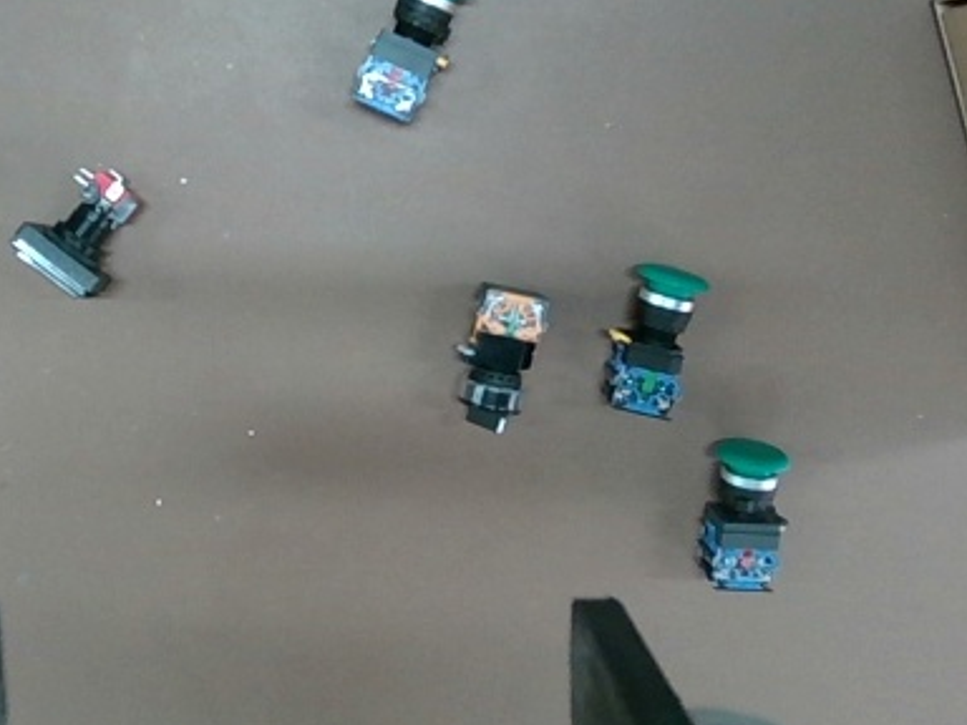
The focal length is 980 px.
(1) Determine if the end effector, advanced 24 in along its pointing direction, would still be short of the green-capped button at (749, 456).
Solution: Nope
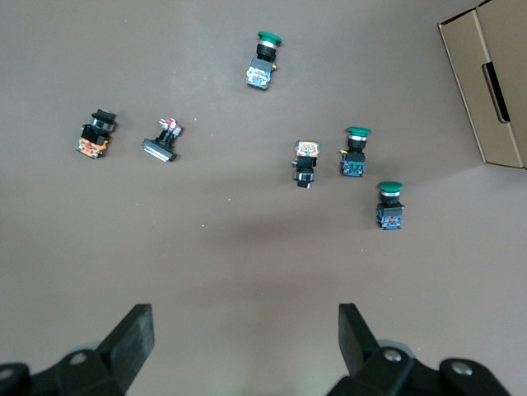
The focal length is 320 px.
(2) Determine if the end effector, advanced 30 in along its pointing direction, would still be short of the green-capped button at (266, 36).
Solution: Nope
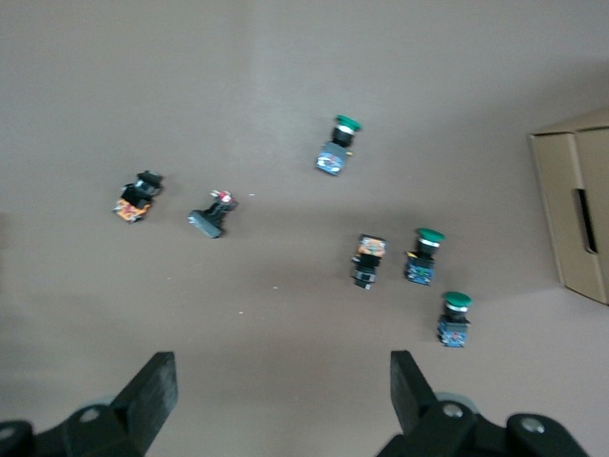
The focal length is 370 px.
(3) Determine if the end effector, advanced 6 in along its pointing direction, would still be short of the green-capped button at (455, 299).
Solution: Yep
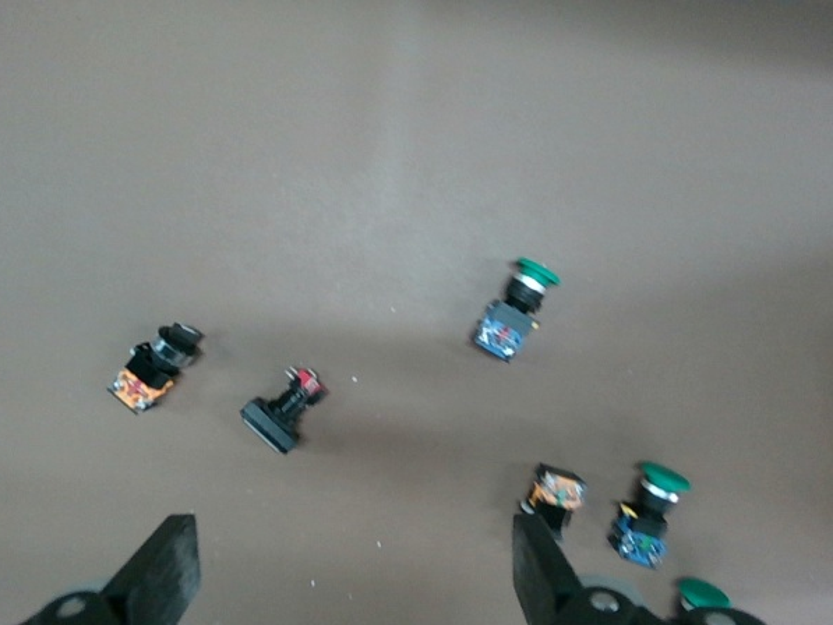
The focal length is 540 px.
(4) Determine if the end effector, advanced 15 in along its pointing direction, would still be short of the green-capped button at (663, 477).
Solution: Nope
